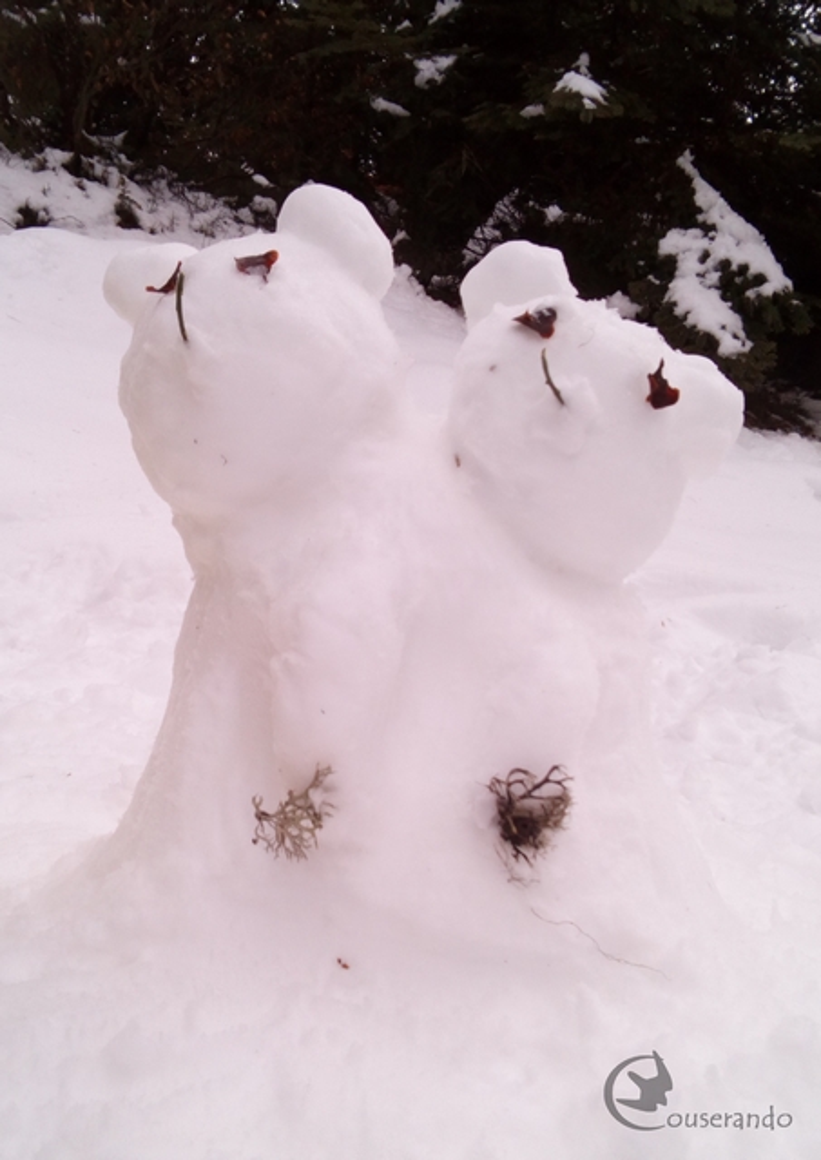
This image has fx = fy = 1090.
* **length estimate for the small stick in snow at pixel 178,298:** 5.5 cm.
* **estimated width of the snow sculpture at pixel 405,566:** 41.8 cm.
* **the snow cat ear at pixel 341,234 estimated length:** 9.8 cm.
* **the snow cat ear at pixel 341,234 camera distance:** 81.7 cm.
